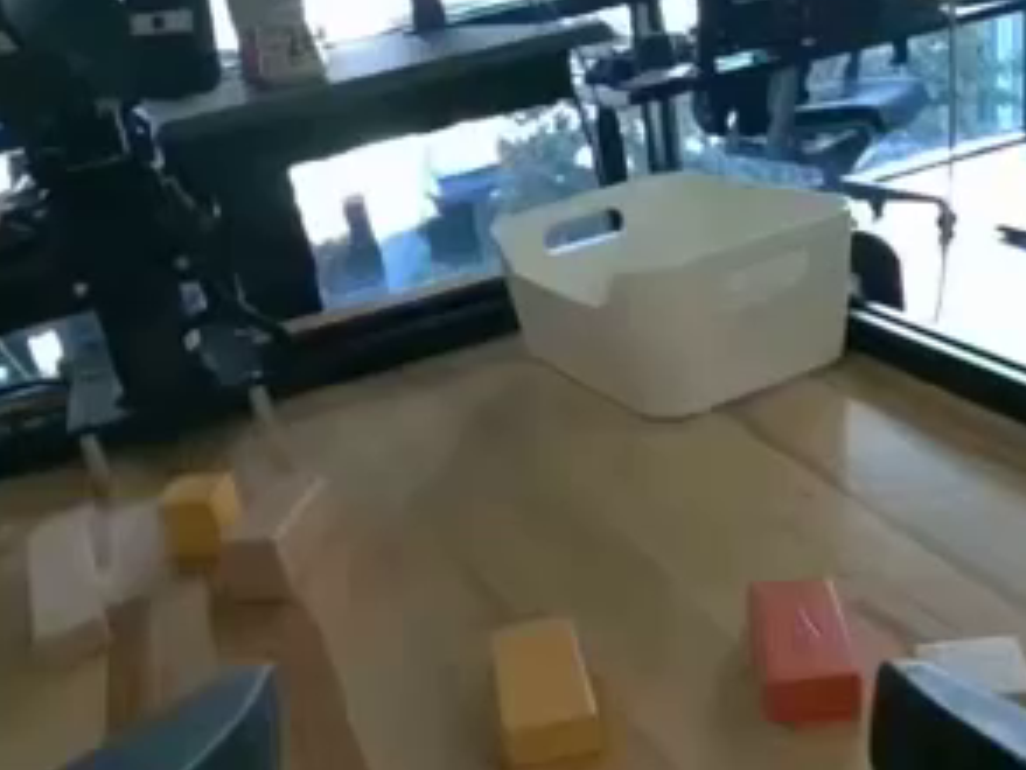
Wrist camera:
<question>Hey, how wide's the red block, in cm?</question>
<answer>To fit around the red block, the fingers should spread 2.9cm.</answer>
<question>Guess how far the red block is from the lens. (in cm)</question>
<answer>The depth of the red block is 35.8cm.</answer>
